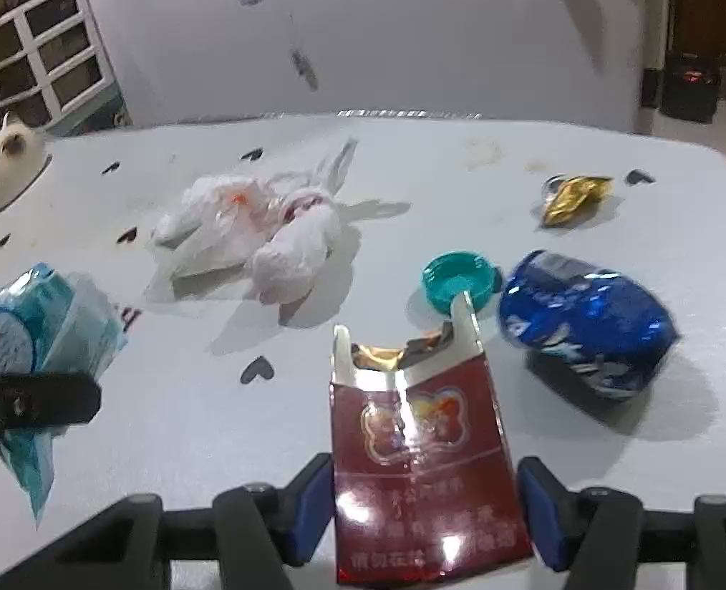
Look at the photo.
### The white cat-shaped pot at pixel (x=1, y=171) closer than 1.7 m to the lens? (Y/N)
Y.

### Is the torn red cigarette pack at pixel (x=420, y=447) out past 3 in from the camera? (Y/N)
Y.

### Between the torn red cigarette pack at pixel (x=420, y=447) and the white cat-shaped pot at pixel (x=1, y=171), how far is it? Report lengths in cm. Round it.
~89 cm.

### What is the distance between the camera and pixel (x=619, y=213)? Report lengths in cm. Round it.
~40 cm.

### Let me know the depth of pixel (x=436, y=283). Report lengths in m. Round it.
~0.38 m.

